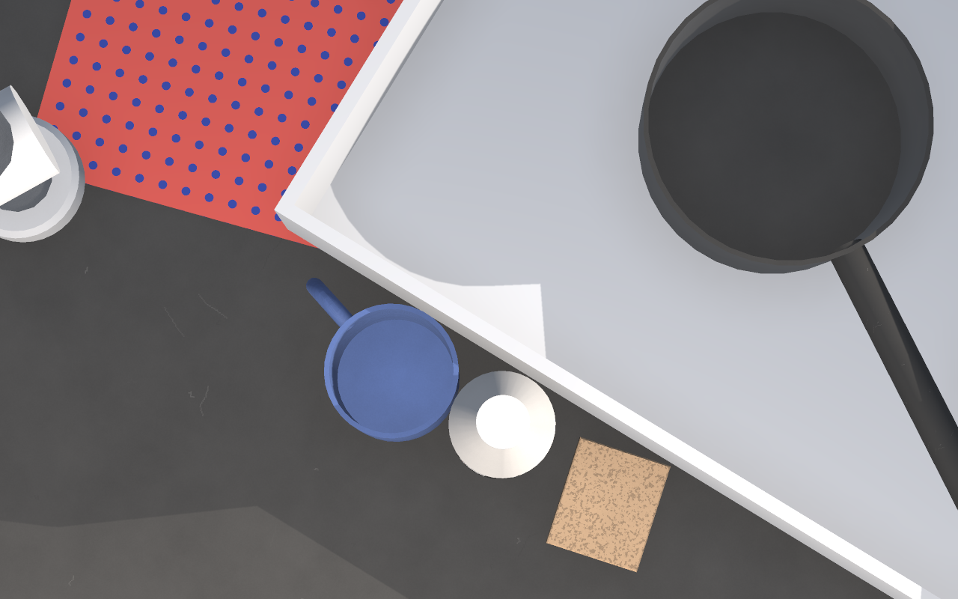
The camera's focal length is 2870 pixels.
Input: I'd like the distance from the camera to the pot @ (798,158). (Unit: centimetres)
Output: Depth: 177cm.
Input: I'd like the distance from the camera to the bottle @ (501,424). (Unit: centimetres)
Output: Depth: 159cm.
Input: I'd like the distance from the camera to pixel (789,411). (Unit: centimetres)
Output: Depth: 176cm.
Input: I'd like the distance from the camera to pixel (908,127). (Unit: centimetres)
Output: Depth: 174cm.
Input: I'd like the distance from the camera to pixel (25,586). (Unit: centimetres)
Output: Depth: 176cm.
Input: I'd like the distance from the camera to the box @ (608,504). (Unit: centimetres)
Output: Depth: 174cm.
